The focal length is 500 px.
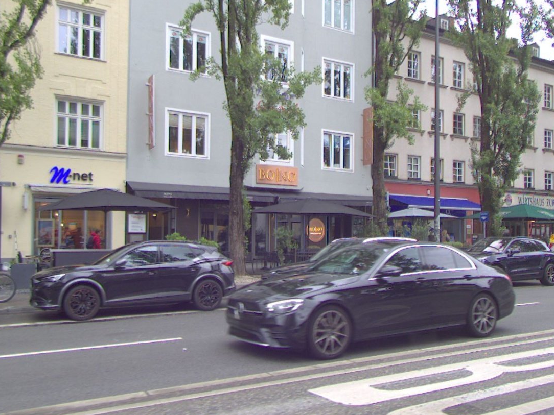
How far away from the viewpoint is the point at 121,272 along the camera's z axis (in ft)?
33.4

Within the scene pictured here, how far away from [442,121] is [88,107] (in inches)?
845

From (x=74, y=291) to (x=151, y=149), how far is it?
13.4 metres

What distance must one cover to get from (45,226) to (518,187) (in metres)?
29.9

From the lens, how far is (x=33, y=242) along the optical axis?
21012 millimetres

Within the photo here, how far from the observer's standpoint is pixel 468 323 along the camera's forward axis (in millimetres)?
8455

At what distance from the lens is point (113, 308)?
35.0ft

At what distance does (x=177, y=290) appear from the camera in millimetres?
10720

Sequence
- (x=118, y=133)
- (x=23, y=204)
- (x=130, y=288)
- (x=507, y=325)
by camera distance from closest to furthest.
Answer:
(x=507, y=325) → (x=130, y=288) → (x=23, y=204) → (x=118, y=133)

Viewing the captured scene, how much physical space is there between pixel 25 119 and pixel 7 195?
2.98 metres

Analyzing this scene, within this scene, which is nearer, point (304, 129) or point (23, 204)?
point (23, 204)

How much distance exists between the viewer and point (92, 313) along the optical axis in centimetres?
985

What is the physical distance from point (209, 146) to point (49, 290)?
15001mm

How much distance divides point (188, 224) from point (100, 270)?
13.3 m

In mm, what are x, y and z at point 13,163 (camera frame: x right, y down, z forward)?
(-10348, -1673, 19425)

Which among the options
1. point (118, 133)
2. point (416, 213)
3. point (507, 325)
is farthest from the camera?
point (416, 213)

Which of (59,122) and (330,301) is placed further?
(59,122)

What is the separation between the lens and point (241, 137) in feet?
58.6

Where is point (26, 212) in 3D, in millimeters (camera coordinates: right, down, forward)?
(-9934, 173, 19636)

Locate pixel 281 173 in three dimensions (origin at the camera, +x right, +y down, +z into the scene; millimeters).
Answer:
(212, -1594, 24864)

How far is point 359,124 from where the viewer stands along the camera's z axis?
94.0 ft

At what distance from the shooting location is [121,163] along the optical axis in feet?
70.9

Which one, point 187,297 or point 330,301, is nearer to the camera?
point 330,301
